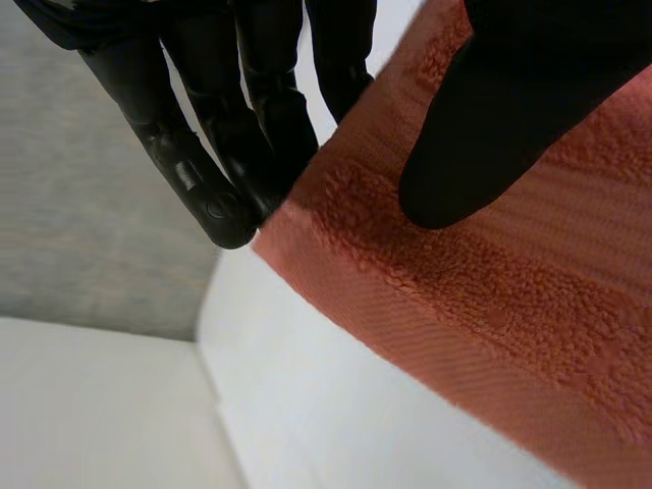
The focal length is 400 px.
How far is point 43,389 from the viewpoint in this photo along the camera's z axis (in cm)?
38.1

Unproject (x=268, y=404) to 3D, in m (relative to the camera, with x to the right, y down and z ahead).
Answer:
(-0.052, 0.138, 0.351)

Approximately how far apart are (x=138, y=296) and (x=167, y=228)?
0.10 m

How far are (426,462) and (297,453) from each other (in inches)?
4.91

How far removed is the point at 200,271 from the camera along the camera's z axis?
0.57 m

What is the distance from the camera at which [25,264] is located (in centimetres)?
46.3

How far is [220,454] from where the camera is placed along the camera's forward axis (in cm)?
37.2

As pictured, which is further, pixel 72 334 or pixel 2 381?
pixel 72 334

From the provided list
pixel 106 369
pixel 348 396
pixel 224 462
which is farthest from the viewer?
pixel 106 369

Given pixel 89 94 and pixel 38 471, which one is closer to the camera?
pixel 38 471

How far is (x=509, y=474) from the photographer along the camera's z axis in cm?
17.1

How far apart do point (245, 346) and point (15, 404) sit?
0.21m

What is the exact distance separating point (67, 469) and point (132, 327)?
0.25 meters

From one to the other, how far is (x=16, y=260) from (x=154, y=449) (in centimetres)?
28.2

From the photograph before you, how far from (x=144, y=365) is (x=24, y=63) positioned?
349mm

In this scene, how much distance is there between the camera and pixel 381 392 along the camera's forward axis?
0.800 ft

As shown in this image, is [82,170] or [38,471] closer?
[38,471]

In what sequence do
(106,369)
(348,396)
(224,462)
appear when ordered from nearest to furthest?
(348,396) → (224,462) → (106,369)

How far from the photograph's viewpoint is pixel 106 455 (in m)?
0.33

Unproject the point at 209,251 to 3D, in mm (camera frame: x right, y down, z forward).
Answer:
(-166, 5, 565)

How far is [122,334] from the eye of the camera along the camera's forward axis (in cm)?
51.9

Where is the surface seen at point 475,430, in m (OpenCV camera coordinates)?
(0.070, 0.087, 0.189)

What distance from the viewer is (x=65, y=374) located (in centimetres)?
41.0
